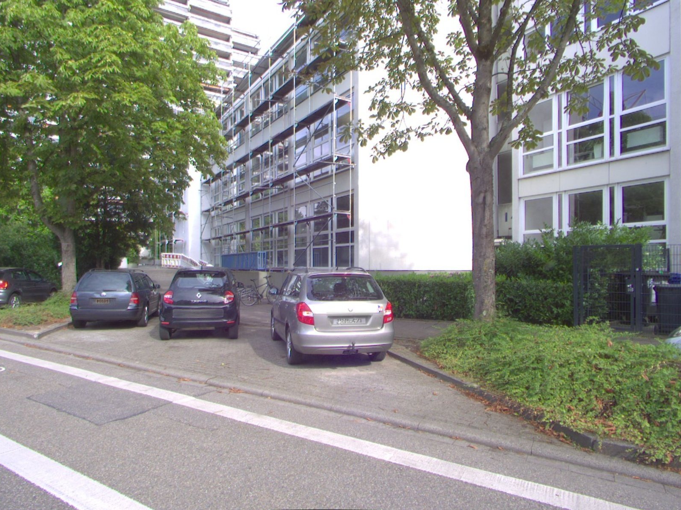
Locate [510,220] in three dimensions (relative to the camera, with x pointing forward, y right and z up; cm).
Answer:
(1911, 757, 148)

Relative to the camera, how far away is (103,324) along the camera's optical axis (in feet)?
35.5

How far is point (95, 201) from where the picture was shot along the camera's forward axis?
17.3m

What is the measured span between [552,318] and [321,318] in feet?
22.3

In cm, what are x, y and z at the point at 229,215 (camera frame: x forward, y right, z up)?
(2760, -741, 252)

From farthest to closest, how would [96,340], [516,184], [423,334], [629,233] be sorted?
[516,184] > [629,233] > [423,334] > [96,340]

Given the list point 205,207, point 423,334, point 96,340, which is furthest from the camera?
point 205,207

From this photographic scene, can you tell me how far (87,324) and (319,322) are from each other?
7910 millimetres

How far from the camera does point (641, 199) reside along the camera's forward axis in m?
18.7

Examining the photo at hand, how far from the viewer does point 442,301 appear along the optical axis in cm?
1143

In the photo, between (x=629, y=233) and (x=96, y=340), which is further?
(x=629, y=233)

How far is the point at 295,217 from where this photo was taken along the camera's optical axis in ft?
65.1

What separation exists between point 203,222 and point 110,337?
73.4 feet

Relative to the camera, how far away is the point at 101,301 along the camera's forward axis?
9.54m

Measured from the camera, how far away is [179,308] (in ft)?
27.7

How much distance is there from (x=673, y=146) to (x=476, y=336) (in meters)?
11.7

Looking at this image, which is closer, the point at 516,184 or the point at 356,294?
the point at 356,294

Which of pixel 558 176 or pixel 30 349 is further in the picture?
pixel 558 176

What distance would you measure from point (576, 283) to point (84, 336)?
11.2 m

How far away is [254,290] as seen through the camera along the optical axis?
15.9m

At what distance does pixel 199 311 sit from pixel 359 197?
27.5ft

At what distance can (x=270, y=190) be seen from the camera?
22.8 metres

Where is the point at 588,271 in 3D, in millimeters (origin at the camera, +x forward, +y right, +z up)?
(10419, 6004, -392)
